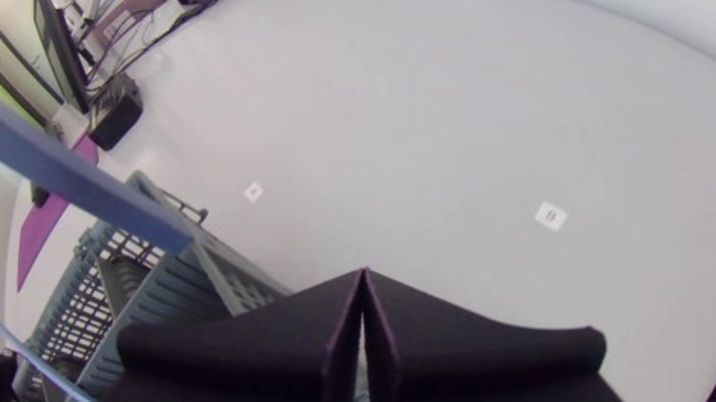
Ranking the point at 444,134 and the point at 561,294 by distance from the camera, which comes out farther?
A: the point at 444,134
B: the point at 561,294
A: the point at 444,134

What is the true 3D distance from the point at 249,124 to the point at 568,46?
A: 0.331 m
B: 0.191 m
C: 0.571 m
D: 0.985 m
A: 0.331 m

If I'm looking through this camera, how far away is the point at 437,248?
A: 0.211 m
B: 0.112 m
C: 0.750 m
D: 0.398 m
A: 0.211 m

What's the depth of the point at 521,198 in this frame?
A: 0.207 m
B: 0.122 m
A: 0.207 m

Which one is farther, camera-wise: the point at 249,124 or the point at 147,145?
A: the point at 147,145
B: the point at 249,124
A: the point at 147,145

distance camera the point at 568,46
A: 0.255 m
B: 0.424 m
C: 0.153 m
A: 0.255 m

